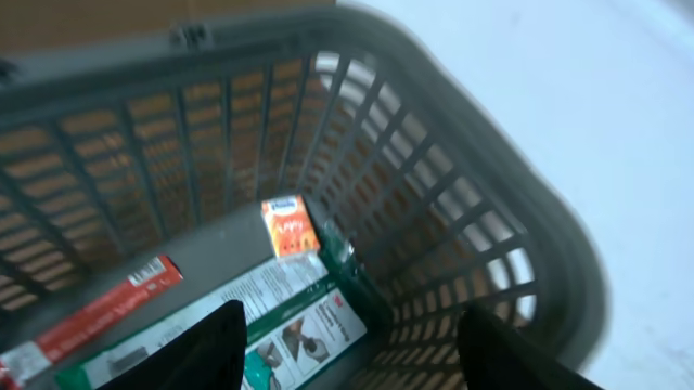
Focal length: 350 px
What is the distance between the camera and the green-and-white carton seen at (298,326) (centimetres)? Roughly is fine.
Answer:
The camera is 38cm from the green-and-white carton seen at (298,326).
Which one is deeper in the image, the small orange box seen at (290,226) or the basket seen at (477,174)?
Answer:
I'd go with the small orange box.
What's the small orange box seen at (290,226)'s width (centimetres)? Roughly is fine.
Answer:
I'd say 5cm.
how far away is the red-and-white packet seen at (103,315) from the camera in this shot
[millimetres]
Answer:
332mm.
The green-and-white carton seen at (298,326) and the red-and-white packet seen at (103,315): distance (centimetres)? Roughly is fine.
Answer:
It's about 19cm.
